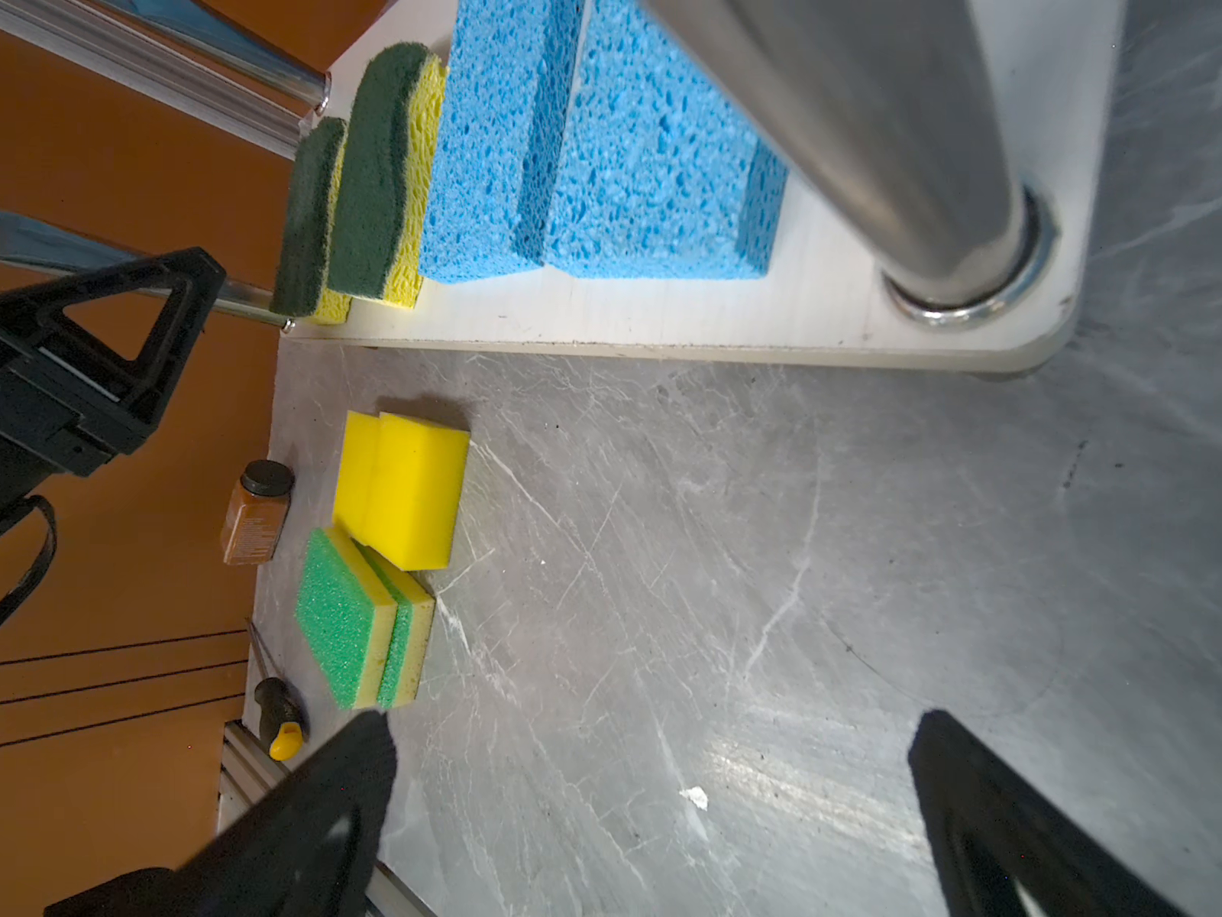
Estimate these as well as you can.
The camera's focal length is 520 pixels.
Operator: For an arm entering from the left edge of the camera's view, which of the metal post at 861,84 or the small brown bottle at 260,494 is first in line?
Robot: the small brown bottle
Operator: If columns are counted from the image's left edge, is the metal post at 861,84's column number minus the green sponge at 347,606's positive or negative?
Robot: positive
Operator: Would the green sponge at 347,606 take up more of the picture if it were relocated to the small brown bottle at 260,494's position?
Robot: no
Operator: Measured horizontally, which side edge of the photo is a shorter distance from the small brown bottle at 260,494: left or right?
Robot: left
